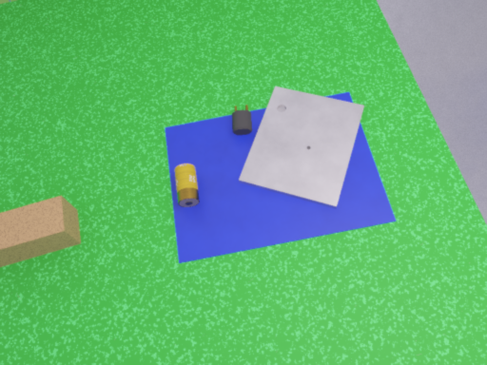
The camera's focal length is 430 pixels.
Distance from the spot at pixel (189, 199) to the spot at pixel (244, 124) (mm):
157
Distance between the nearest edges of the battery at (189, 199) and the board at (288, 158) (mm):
65
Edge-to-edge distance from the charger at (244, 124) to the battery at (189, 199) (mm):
89
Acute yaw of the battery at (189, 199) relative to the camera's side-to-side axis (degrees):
81
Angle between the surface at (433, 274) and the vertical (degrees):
90
